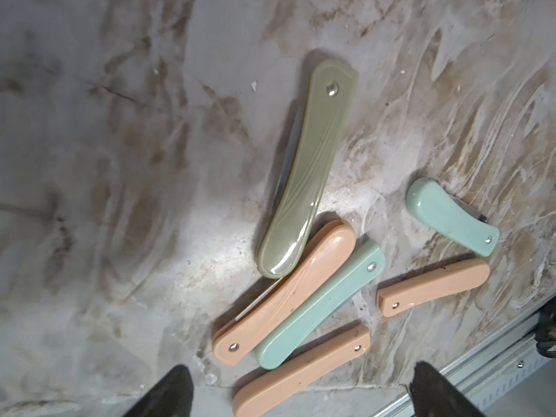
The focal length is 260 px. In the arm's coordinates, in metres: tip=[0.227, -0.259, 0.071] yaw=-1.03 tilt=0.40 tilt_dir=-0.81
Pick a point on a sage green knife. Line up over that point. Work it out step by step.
Sage green knife: at (334, 79)
Going straight down, the gripper lands at: (263, 289)
Gap right in the picture ≈ 0.036 m
Gap up in the picture ≈ 0.095 m
Picture right, in the arm's axes = (cos(yaw), sin(yaw)) = (cos(-1.03), sin(-1.03)) = (0.515, -0.857)
Picture up, in the arm's axes = (-sin(yaw), cos(yaw)) = (0.857, 0.515)
Move = gap right × picture right + gap up × picture up = 0.036 × (0.515, -0.857) + 0.095 × (0.857, 0.515) = (0.100, 0.018) m
Target = tip + move = (0.227, -0.259) + (0.100, 0.018) = (0.327, -0.241) m
Length of the move = √(0.100² + 0.018²) = 0.102 m
Already lined up (within 0.02 m)? 0.102 ≥ 0.02, so no
